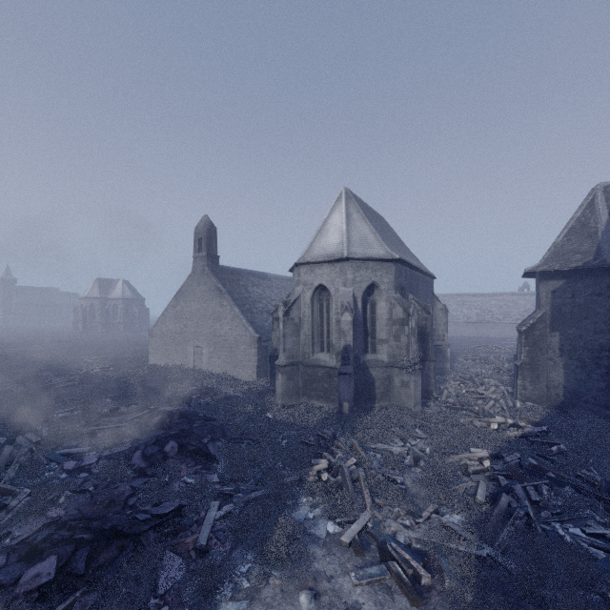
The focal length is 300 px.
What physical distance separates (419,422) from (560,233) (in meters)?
12.9

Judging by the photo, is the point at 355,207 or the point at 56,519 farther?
the point at 355,207

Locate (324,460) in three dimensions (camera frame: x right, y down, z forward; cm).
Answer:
(61, 484, 948)

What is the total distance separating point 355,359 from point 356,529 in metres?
8.50

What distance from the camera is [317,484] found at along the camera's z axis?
8.20 m

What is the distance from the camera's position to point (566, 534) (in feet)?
21.9

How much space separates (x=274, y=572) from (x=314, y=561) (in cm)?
81

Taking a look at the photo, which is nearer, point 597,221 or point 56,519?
point 56,519

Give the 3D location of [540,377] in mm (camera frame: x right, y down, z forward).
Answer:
(12496, 3862, 16156)

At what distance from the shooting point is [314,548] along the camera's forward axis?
6.40m

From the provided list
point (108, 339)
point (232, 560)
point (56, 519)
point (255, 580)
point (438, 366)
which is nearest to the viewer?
point (255, 580)

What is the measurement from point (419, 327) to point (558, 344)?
6658 millimetres

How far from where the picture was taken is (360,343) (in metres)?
14.9

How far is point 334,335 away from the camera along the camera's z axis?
49.6ft

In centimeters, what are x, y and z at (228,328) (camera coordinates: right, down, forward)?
(-588, 179, 2336)

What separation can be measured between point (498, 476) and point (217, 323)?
20.2 meters

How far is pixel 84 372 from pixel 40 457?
14.7 metres

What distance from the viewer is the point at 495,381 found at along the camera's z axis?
69.8 ft

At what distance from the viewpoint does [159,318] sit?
92.5 ft

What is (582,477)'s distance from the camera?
8.46 meters

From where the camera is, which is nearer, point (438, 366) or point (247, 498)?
point (247, 498)

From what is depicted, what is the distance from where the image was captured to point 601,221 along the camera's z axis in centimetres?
1475

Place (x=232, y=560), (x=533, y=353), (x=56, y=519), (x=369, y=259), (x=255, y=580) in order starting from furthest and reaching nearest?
(x=533, y=353), (x=369, y=259), (x=56, y=519), (x=232, y=560), (x=255, y=580)
